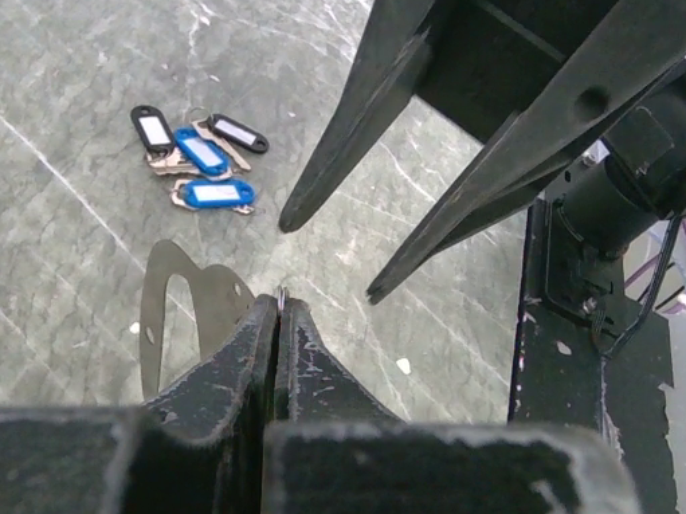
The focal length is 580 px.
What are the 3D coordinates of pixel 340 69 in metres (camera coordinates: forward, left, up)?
(0.517, 0.003, 0.169)

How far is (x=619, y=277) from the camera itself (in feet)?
1.553

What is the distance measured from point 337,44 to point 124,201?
28.2 cm

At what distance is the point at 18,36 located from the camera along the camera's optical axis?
0.394m

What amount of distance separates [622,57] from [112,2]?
0.433 meters

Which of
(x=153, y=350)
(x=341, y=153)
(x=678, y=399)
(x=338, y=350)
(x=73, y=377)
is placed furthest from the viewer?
(x=678, y=399)

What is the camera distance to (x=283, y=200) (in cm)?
40.0

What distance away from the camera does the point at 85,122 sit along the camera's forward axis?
37.3 centimetres

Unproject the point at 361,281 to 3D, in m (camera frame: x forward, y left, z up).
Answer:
(0.385, -0.012, -0.016)

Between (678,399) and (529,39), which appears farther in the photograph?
(678,399)

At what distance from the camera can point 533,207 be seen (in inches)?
19.61

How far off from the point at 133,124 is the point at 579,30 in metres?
0.308

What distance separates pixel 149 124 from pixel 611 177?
0.338 metres

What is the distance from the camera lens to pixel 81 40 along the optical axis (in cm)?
41.5

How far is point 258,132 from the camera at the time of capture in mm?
429

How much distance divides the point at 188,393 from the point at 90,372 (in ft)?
0.753

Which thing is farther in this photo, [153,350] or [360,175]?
[360,175]

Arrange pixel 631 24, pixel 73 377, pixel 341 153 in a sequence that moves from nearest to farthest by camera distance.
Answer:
pixel 631 24 → pixel 341 153 → pixel 73 377

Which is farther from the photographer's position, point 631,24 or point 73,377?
point 73,377

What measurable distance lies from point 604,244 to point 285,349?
42.4 centimetres

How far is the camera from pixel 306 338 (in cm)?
11.1

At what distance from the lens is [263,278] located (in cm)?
35.6

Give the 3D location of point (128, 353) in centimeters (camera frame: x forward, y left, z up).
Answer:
(29.8, 11.3, -5.1)
